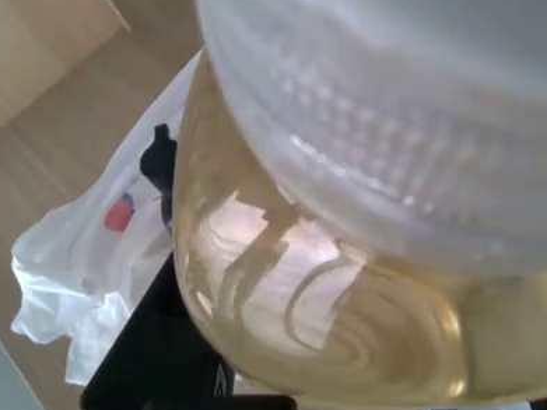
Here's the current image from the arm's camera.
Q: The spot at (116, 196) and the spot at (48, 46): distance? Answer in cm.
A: ~35.0 cm
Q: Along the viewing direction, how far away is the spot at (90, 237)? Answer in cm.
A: ~32.5 cm
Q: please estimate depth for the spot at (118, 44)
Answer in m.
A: ~0.628 m
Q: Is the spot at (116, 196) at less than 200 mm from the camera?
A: no
